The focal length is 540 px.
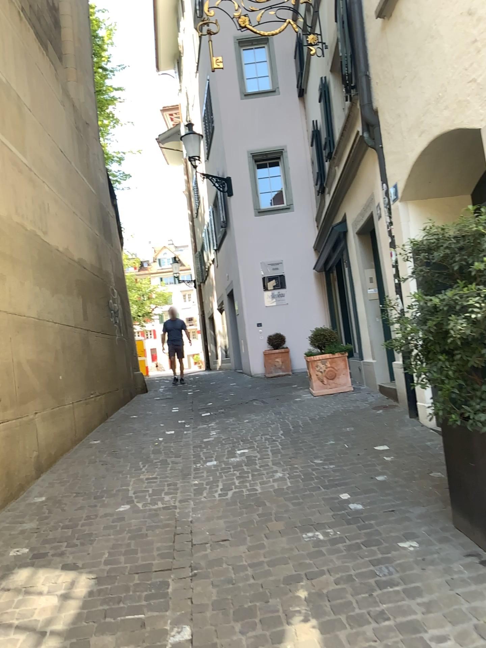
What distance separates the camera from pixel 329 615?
225 centimetres

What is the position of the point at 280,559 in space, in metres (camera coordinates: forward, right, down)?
(2.80, 0.19, 1.22)

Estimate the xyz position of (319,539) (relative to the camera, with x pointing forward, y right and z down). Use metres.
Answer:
(2.97, 0.41, 1.19)

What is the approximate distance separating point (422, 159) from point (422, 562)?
3.13 metres

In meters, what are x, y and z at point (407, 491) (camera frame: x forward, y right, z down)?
(3.51, 1.06, 1.09)

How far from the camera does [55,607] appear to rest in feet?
8.40

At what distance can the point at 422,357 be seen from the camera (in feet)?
8.93

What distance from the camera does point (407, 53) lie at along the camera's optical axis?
4.39m

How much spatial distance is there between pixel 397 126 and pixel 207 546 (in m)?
3.67

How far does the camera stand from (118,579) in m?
2.78

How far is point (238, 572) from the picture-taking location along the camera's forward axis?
273cm

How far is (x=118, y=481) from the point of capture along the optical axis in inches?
176

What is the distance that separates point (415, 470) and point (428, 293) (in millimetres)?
1690

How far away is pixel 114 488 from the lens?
428cm

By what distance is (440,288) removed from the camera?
2652mm

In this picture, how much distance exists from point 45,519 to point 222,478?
4.37 ft
